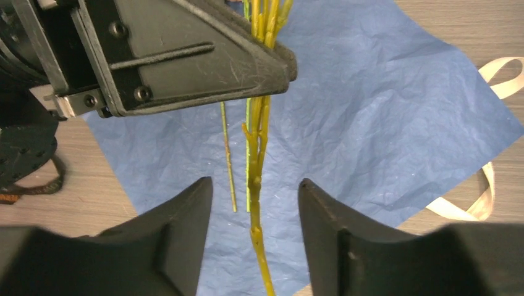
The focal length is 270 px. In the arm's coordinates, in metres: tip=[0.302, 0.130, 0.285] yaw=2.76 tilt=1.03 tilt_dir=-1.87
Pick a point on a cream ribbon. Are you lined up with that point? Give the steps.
Cream ribbon: at (479, 211)
Where the gripper would land if lowered straight down: (280, 188)
Error right in the image ≈ 0.279 m
Error up in the image ≈ -0.034 m
Image right, in the arm's axes = (cos(yaw), sin(yaw)) = (cos(2.76), sin(2.76)) = (-0.928, 0.372)
Image up, in the arm's axes = (-sin(yaw), cos(yaw)) = (-0.372, -0.928)
Move = error right × image right + error up × image up = 0.279 × (-0.928, 0.372) + (-0.034) × (-0.372, -0.928) = (-0.246, 0.135) m
Goal = tip + move = (0.302, 0.130) + (-0.246, 0.135) = (0.056, 0.265) m
Distance to move = √((-0.246)² + 0.135²) = 0.281 m
Lined up (within 0.02 m)? 0.281 ≥ 0.02, so no
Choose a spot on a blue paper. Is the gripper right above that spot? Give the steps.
Blue paper: at (392, 120)
Where the gripper would land if lowered straight down: (280, 188)
Error right in the image ≈ 0.164 m
Error up in the image ≈ 0.095 m
Image right, in the arm's axes = (cos(yaw), sin(yaw)) = (cos(2.76), sin(2.76)) = (-0.928, 0.372)
Image up, in the arm's axes = (-sin(yaw), cos(yaw)) = (-0.372, -0.928)
Move = error right × image right + error up × image up = 0.164 × (-0.928, 0.372) + 0.095 × (-0.372, -0.928) = (-0.188, -0.027) m
Goal = tip + move = (0.302, 0.130) + (-0.188, -0.027) = (0.114, 0.103) m
Distance to move = √((-0.188)² + (-0.027)²) = 0.190 m
Lined up (within 0.02 m)? 0.190 ≥ 0.02, so no
